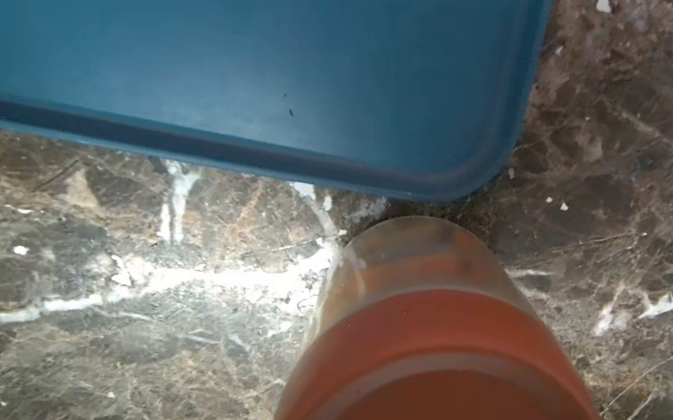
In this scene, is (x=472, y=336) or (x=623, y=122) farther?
(x=623, y=122)

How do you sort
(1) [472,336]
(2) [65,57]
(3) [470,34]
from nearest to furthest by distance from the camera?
1. (1) [472,336]
2. (3) [470,34]
3. (2) [65,57]

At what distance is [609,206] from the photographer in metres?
0.18

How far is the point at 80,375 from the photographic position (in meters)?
0.22

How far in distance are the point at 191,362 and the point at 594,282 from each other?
19.3 cm

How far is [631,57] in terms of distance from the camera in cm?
16.8

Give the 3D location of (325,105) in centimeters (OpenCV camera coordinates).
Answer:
(-0.3, -3.8, 18.2)

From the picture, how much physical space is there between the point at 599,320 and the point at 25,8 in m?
0.26

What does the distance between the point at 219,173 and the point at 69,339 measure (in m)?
0.10

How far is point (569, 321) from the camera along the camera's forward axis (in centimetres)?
19.5

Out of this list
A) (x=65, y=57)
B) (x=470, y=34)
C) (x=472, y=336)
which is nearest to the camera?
(x=472, y=336)

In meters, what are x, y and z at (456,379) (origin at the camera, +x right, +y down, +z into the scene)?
(0.024, 0.032, 0.084)

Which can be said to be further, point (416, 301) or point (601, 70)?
point (601, 70)

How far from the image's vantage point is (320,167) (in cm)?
18.5

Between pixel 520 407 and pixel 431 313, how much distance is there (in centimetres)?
2.6

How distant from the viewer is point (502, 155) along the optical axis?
16.8 centimetres

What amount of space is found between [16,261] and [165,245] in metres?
0.06

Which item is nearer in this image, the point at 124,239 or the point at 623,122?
the point at 623,122

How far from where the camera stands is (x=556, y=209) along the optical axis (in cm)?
18.5

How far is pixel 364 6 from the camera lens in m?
0.17

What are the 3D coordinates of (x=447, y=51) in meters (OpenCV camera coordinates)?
(0.044, -0.058, 0.172)

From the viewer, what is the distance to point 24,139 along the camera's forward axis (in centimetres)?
20.3

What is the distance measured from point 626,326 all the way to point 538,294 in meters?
0.05
